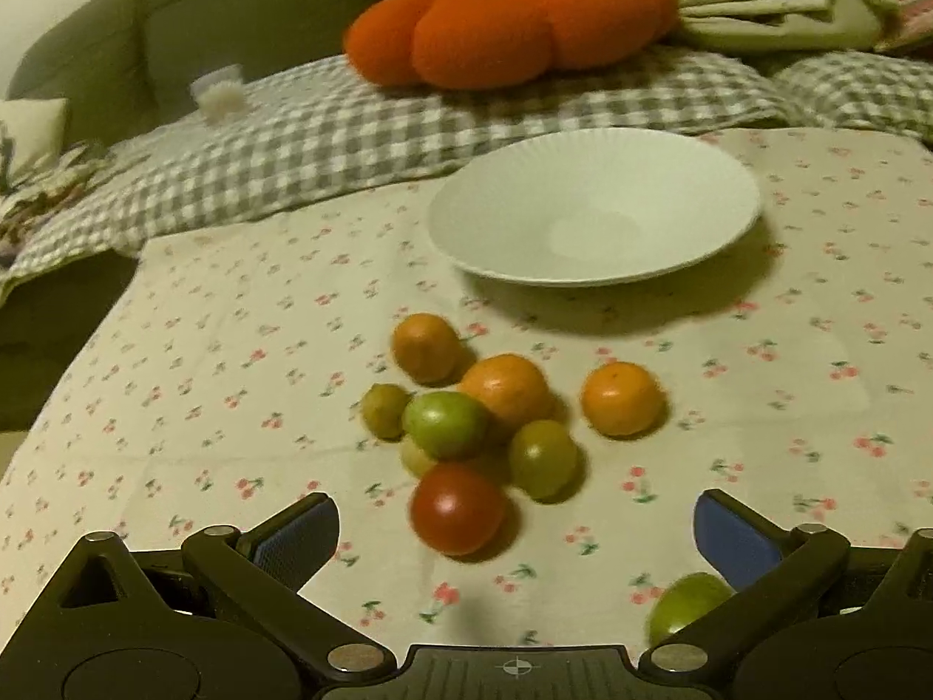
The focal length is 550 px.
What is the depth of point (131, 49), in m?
0.84
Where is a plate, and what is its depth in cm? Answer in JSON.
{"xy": [704, 179], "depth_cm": 34.7}
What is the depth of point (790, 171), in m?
0.39
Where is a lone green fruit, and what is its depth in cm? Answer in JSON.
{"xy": [682, 604], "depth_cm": 16.0}
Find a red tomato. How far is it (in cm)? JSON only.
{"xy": [457, 508], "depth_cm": 20.0}
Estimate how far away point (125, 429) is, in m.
0.30
